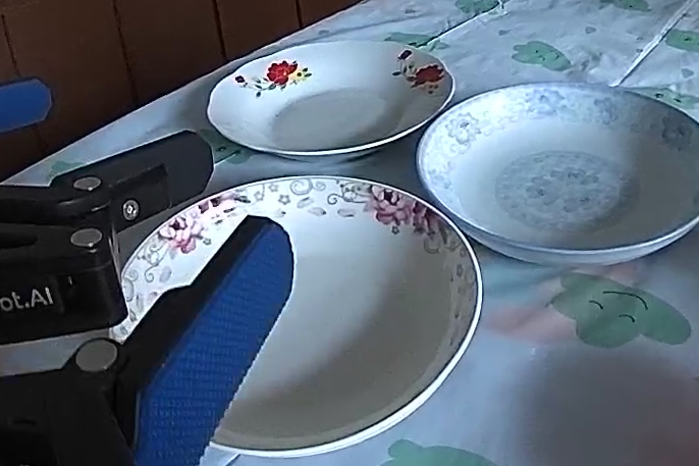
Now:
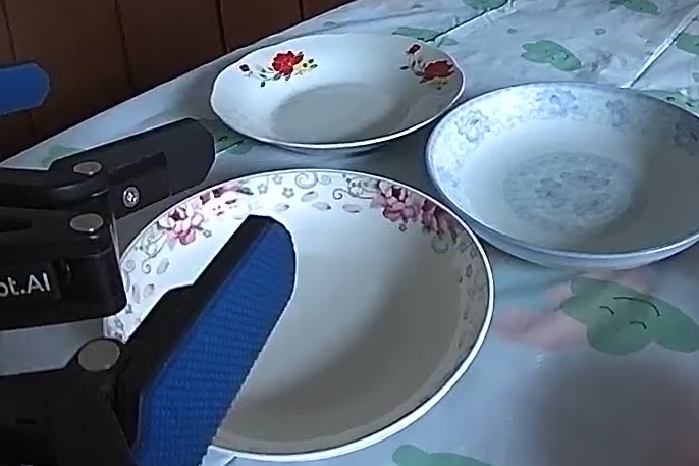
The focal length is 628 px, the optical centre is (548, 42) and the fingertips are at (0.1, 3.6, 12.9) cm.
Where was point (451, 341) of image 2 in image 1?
[443, 338]
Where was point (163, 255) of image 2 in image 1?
[165, 263]
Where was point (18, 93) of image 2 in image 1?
[22, 108]
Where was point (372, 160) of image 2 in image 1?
[365, 165]
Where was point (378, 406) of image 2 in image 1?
[373, 402]
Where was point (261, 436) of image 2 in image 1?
[261, 433]
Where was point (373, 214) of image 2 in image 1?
[366, 217]
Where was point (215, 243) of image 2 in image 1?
[213, 246]
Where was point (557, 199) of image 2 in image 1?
[548, 197]
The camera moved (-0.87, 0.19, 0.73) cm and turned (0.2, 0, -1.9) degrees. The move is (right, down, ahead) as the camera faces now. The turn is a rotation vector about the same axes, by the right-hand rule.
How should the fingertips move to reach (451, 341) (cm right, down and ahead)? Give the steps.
Same point in image 1: (443, 338)
Lens distortion: too large to triangulate
Depth ≈ 23.2 cm
Right of the camera ≈ -4.0 cm
Down from the camera ≈ 12.2 cm
From the fingertips = (right, down, depth) - fingertips = (-4.0, 12.2, 23.2) - (0.1, 3.6, 12.9) = (-4.1, 8.6, 10.3) cm
If I closed now, would that point be between the fingertips? no
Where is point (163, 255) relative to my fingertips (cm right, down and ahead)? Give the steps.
Same point in image 1: (165, 263)
Lens distortion: too large to triangulate
Depth ≈ 24.8 cm
Right of the camera ≈ -18.6 cm
Down from the camera ≈ 10.3 cm
From the fingertips = (right, down, depth) - fingertips = (-18.6, 10.3, 24.8) - (0.1, 3.6, 12.9) = (-18.7, 6.7, 11.9) cm
If I closed now, would that point be between the fingertips? no
